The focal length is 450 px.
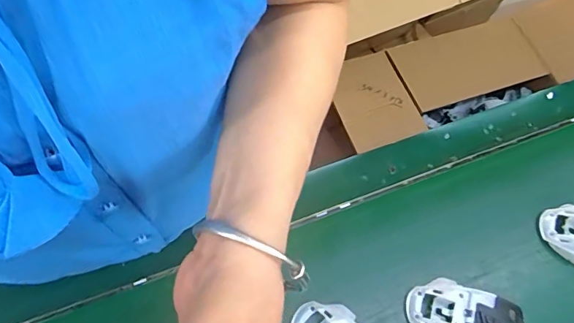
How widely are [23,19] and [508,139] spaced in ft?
1.775

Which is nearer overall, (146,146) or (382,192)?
(146,146)

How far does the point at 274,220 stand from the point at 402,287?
31.8cm

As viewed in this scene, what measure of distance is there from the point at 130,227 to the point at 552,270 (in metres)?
0.445

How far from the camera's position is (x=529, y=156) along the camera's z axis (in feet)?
1.841

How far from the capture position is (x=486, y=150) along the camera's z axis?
552 mm

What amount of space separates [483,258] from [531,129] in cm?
17.8

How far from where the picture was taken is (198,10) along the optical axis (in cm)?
16.9

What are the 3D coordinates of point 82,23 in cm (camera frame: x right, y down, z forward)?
(-7.1, -4.8, 15.3)

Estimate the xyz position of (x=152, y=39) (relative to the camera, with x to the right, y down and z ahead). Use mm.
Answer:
(-51, -46, 167)

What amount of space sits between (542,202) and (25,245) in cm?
52.7

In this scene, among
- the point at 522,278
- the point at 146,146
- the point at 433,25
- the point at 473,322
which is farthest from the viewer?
the point at 433,25

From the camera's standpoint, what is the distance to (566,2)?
1112 mm

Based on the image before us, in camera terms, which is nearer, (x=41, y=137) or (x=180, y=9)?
(x=180, y=9)

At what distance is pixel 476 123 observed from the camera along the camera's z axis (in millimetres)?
571

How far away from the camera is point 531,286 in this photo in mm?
495

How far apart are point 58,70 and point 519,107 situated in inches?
22.44

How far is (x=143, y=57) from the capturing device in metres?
0.171

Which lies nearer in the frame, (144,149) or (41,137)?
(41,137)

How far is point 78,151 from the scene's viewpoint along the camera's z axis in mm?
205

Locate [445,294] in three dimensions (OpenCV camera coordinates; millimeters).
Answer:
(157, 131, 461)

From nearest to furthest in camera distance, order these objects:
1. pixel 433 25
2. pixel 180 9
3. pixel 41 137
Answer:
pixel 180 9 → pixel 41 137 → pixel 433 25

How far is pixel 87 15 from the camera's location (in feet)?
0.498
